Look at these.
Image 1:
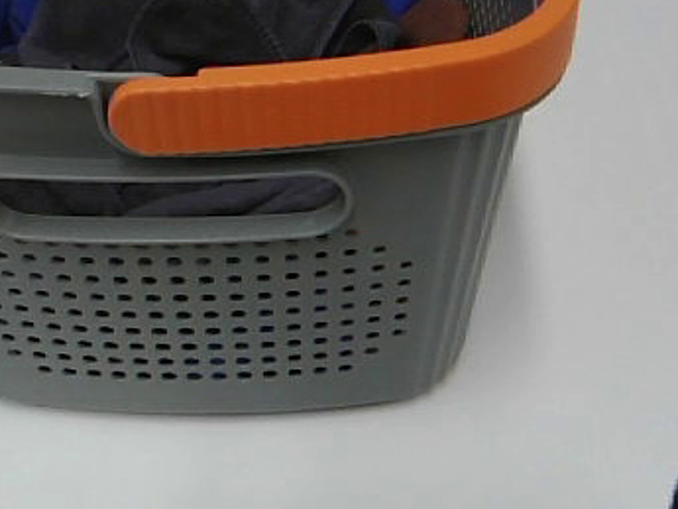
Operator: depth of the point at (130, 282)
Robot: 33.9cm
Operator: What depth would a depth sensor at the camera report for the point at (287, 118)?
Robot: 27.5cm
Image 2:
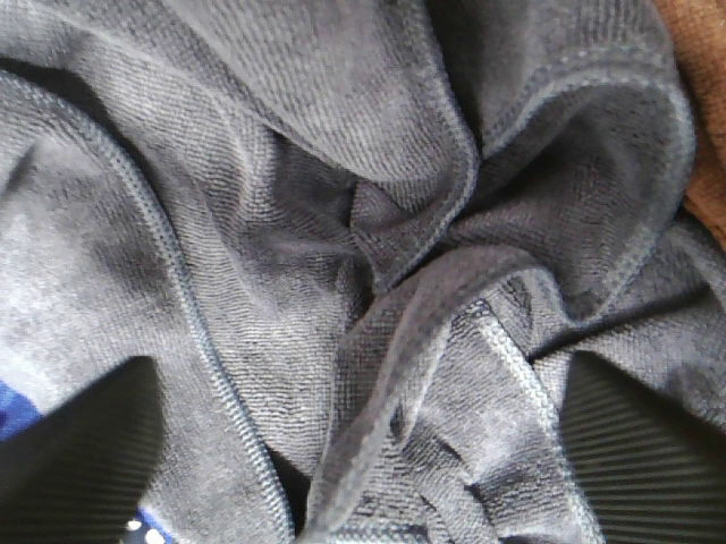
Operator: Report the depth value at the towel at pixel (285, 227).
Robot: 16.0cm
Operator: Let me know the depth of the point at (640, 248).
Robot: 14.0cm
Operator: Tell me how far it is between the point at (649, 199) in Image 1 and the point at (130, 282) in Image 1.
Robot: 29.6cm
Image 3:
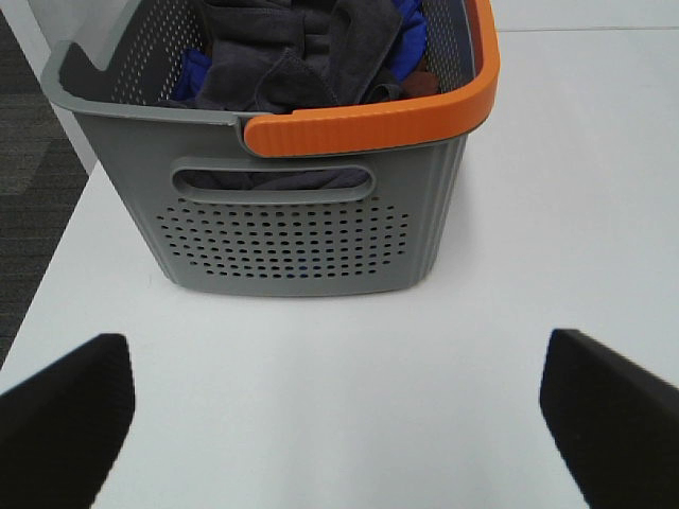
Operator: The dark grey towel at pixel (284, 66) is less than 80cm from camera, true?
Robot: yep
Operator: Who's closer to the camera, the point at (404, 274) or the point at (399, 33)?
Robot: the point at (404, 274)
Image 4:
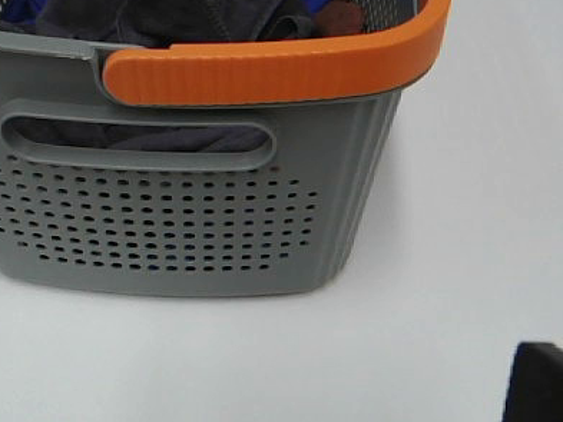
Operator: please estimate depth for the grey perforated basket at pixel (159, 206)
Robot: 34.3cm
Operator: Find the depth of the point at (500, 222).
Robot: 48.0cm
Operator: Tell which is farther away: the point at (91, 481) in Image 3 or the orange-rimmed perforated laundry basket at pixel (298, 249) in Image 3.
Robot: the orange-rimmed perforated laundry basket at pixel (298, 249) in Image 3
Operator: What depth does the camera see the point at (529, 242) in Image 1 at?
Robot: 49.4cm
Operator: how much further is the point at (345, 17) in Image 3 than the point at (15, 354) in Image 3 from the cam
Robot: 9.9cm
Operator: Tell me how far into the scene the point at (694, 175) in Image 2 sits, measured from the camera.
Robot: 11.8cm
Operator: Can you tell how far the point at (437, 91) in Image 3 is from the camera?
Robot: 46.6cm
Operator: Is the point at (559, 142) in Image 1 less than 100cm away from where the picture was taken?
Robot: yep
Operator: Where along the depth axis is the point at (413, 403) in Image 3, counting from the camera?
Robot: 36.3cm
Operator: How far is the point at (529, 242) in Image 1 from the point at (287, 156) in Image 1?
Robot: 23.2cm
